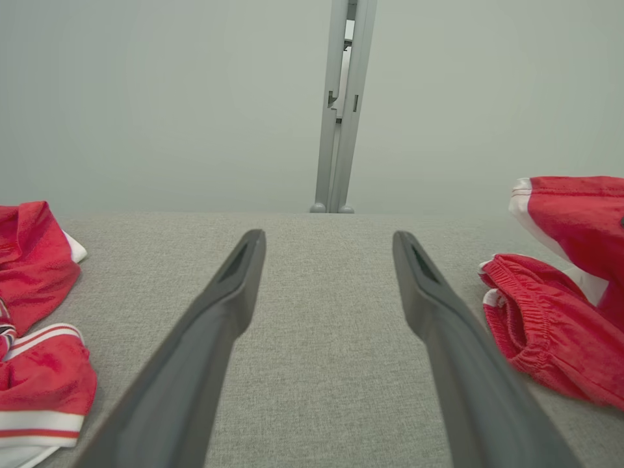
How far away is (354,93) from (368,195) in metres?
0.242

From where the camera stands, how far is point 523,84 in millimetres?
689

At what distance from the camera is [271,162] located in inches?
28.33

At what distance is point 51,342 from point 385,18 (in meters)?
0.697

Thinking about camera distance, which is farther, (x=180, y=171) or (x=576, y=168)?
(x=576, y=168)

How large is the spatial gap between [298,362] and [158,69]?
0.612 m

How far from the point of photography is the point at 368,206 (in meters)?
0.798

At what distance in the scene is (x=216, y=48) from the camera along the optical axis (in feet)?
1.938

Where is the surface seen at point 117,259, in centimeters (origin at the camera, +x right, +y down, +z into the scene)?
(-19.6, 2.5, 32.4)

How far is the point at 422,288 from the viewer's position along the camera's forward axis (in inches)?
3.17

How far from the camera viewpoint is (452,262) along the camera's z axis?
35.7 cm

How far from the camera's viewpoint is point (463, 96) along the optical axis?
2.259 feet

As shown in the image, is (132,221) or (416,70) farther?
(416,70)

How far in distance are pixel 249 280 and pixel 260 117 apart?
64.3 centimetres

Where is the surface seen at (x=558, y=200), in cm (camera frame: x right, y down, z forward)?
(20.4, -2.8, 25.4)

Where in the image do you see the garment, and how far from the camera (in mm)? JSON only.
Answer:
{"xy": [585, 338], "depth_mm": 220}

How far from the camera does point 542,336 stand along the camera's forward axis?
8.81 inches

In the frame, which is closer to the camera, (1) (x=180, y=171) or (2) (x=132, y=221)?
(2) (x=132, y=221)
